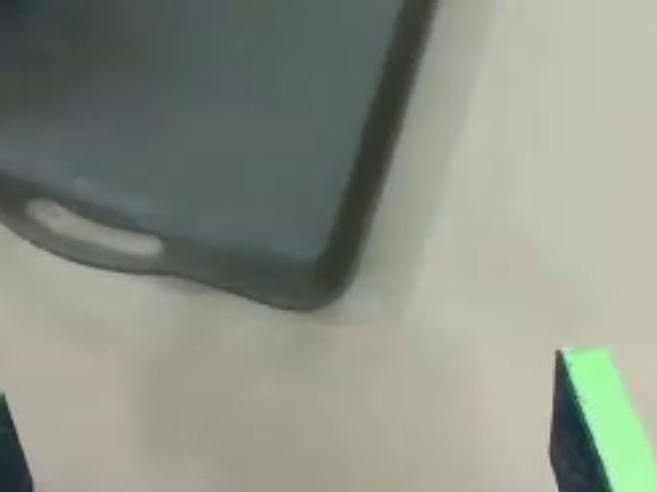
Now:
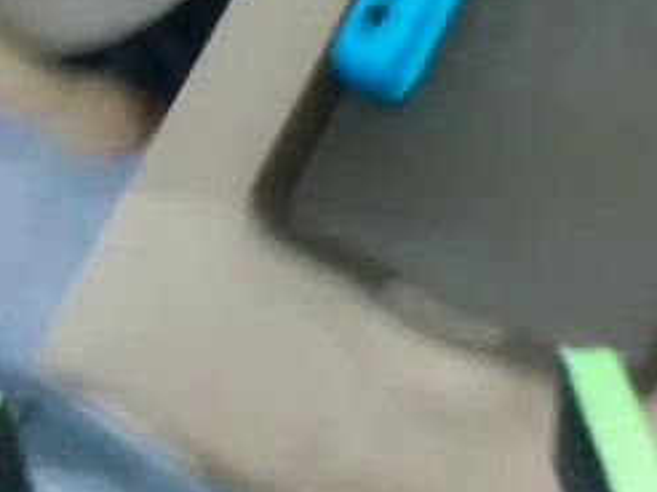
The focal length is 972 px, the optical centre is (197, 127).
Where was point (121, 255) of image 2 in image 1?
out of view
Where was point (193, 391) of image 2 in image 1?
out of view
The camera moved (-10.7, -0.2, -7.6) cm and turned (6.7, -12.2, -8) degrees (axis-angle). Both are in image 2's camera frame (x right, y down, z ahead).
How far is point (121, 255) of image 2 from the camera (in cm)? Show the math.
In image 1: out of view, so can't triangulate
Depth by eye ≈ 67.4 cm
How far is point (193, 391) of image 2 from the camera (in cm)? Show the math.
In image 1: out of view, so can't triangulate
Depth by eye ≈ 62.3 cm
